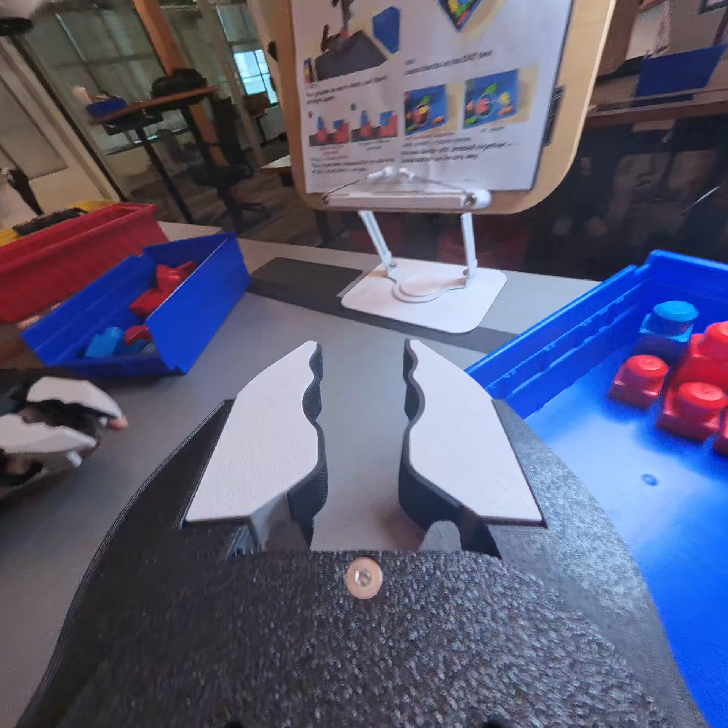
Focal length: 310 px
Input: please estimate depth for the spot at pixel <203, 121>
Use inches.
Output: about 119.8 in
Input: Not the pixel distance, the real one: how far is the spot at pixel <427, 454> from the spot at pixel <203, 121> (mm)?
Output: about 4161 mm
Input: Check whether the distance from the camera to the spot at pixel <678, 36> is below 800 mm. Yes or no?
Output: no
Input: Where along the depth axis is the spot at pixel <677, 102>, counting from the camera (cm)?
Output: about 97.9 cm
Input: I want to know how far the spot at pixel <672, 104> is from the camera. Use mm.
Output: about 971 mm
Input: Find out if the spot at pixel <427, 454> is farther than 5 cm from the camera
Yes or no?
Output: yes
